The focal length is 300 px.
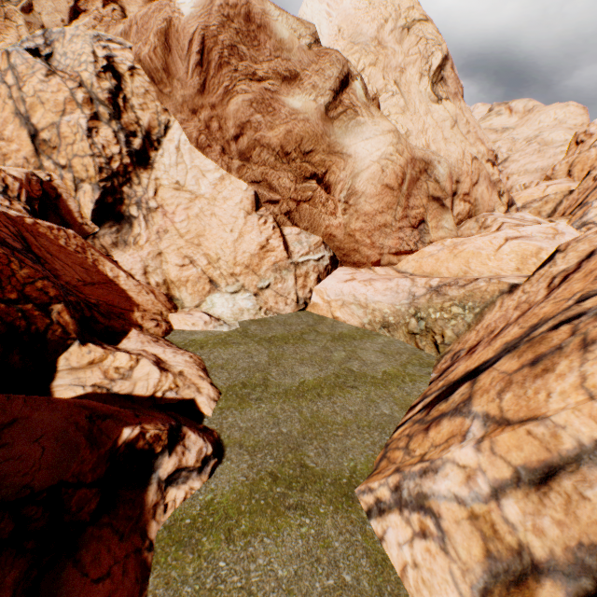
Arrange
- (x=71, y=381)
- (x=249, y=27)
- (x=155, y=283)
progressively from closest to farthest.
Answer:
(x=71, y=381) → (x=155, y=283) → (x=249, y=27)

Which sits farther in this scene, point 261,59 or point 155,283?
point 261,59

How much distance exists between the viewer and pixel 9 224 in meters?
8.78

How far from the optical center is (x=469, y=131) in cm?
2066

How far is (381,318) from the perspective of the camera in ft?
42.8

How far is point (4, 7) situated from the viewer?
57.7ft

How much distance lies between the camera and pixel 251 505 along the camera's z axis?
527cm

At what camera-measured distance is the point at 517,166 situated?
44.2 meters

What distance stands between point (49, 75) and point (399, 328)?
18422 millimetres

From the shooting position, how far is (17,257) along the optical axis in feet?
24.4

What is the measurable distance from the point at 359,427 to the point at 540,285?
6351 millimetres

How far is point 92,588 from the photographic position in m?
3.77

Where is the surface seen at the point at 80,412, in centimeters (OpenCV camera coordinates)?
(-373, 196, 511)

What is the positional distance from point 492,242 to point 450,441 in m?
12.0

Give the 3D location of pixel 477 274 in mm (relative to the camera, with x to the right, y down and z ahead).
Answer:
(8088, -1077, 13516)

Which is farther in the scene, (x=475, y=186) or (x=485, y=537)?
(x=475, y=186)

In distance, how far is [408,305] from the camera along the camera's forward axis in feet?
40.6

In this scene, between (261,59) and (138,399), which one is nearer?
(138,399)

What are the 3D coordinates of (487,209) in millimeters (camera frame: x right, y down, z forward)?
(12943, -6104, 20453)

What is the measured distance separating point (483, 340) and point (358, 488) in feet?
18.4

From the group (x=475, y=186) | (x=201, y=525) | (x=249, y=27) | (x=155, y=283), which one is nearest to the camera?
(x=201, y=525)

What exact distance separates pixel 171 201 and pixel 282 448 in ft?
40.7

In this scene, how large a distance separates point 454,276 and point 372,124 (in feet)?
28.3
